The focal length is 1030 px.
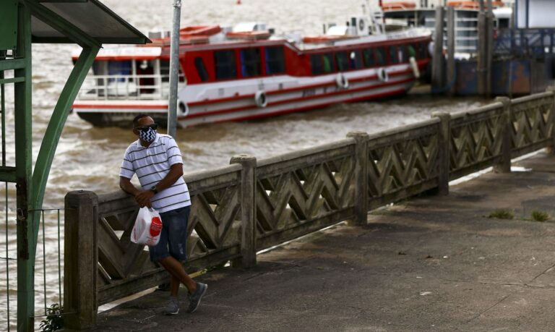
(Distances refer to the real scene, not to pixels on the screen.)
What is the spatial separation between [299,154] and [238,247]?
1354 mm

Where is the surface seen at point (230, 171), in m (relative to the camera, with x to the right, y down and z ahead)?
(-0.44, 0.05, 9.66)

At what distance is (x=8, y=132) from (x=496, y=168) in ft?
66.0

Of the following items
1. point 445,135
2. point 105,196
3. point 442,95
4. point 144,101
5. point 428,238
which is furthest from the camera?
point 442,95

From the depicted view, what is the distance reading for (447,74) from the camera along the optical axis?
42.7 meters

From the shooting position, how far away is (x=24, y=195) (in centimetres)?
775

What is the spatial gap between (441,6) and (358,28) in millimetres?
3514

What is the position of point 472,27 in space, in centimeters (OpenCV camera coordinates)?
(885, -627, 4697)

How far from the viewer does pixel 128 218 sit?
8430mm

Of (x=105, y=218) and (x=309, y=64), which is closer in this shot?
(x=105, y=218)

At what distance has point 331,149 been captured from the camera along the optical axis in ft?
37.6

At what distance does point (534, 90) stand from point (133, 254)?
34.0m

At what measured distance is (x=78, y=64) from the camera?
8141 millimetres

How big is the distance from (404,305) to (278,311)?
105 cm

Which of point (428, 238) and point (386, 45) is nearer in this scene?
point (428, 238)

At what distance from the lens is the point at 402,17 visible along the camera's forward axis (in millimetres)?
49844

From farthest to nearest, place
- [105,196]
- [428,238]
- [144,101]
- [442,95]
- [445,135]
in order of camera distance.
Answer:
[442,95]
[144,101]
[445,135]
[428,238]
[105,196]

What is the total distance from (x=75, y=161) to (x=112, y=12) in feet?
71.0

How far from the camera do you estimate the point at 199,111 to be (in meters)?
34.0

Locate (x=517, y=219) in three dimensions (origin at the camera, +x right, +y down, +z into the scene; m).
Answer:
(2.90, 0.64, 12.45)

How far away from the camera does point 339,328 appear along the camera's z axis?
7.97 m

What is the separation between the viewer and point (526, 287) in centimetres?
914

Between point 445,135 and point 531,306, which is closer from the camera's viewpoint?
point 531,306
